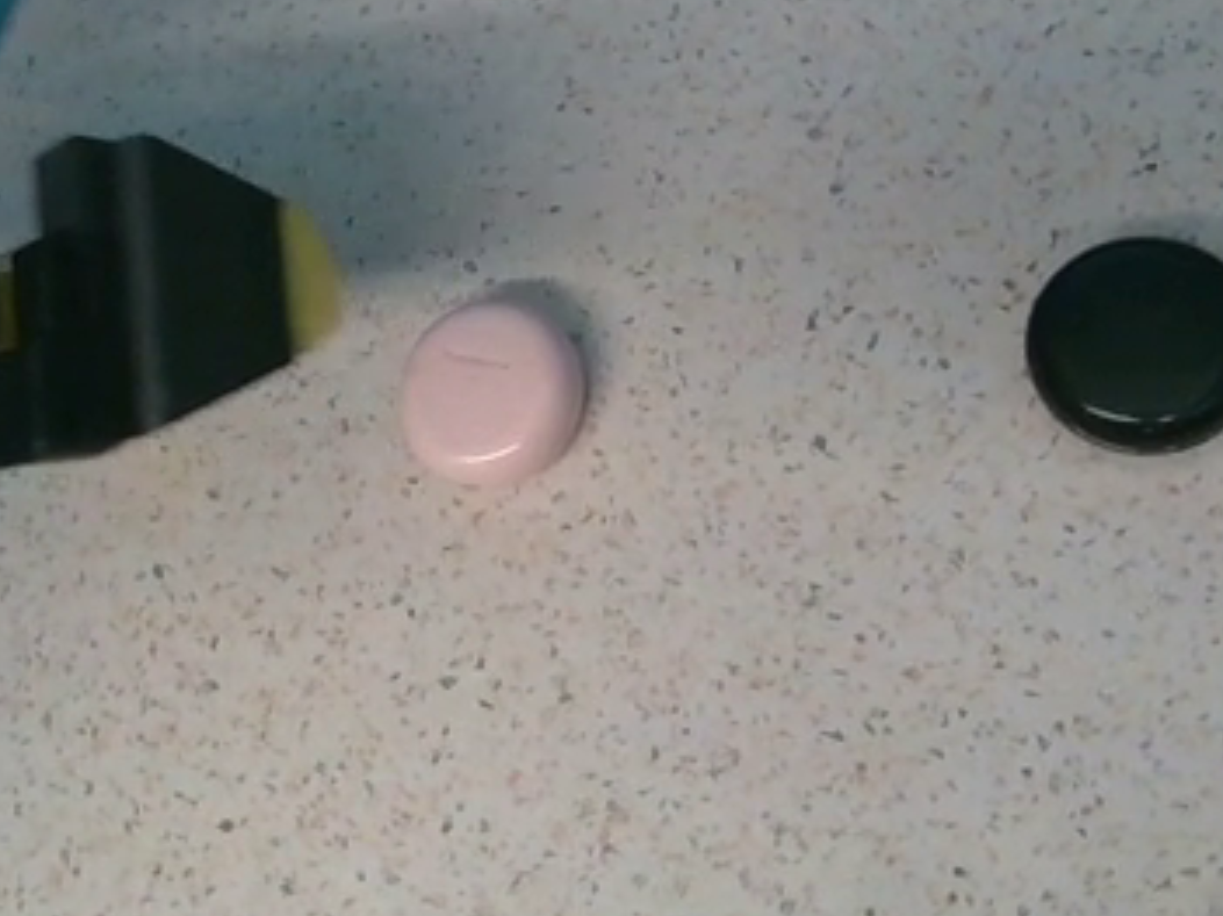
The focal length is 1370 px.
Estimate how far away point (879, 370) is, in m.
0.331
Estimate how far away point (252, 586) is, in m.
0.374
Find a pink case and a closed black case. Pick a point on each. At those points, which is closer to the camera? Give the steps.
Pink case: pixel (493, 388), depth ≈ 34.7 cm
Closed black case: pixel (1144, 343), depth ≈ 29.3 cm
Compare the depths: 29.3 < 34.7
Answer: closed black case
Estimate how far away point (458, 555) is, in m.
0.355
